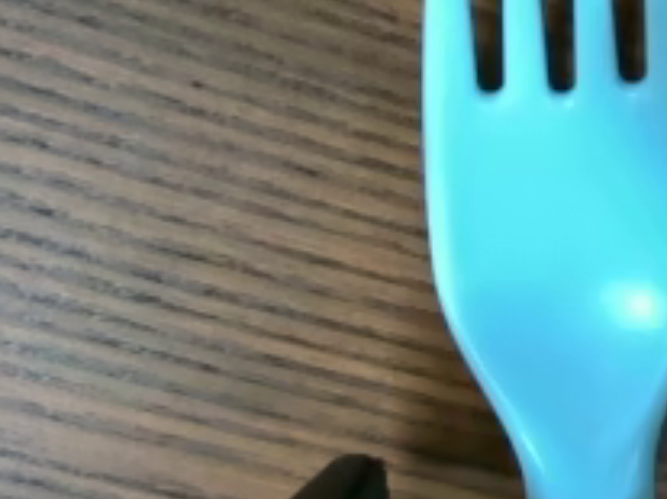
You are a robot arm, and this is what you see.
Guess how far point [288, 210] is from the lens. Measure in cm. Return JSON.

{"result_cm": 10.3}

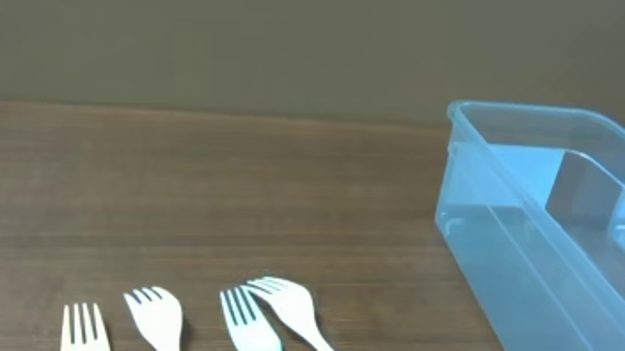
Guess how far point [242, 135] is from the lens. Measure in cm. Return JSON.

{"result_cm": 58.0}

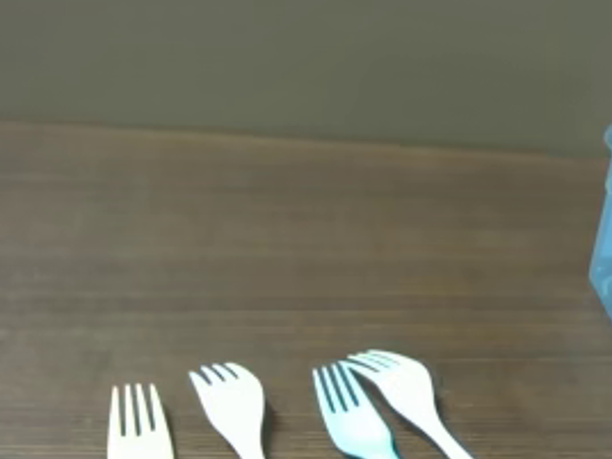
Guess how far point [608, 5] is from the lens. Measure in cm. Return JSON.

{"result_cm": 56.4}

